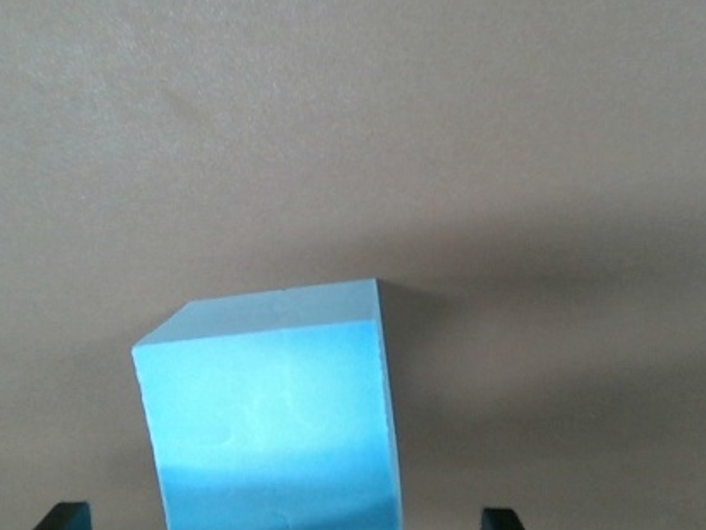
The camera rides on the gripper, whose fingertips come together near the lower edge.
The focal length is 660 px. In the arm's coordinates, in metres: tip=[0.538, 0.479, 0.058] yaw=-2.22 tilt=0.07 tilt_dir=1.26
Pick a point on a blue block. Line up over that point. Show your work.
Blue block: at (265, 387)
Spot straight below the gripper: (292, 520)
Error right in the picture ≈ -0.004 m
Error up in the picture ≈ 0.037 m
Picture right, in the arm's axes = (cos(yaw), sin(yaw)) = (cos(-2.22), sin(-2.22)) = (-0.605, -0.797)
Picture up, in the arm's axes = (-sin(yaw), cos(yaw)) = (0.797, -0.605)
Move = error right × picture right + error up × picture up = -0.004 × (-0.605, -0.797) + 0.037 × (0.797, -0.605) = (0.032, -0.019) m
Target = tip + move = (0.538, 0.479) + (0.032, -0.019) = (0.570, 0.460) m
Length of the move = √(0.032² + (-0.019)²) = 0.037 m
Already lined up (within 0.02 m)? 0.037 ≥ 0.02, so no
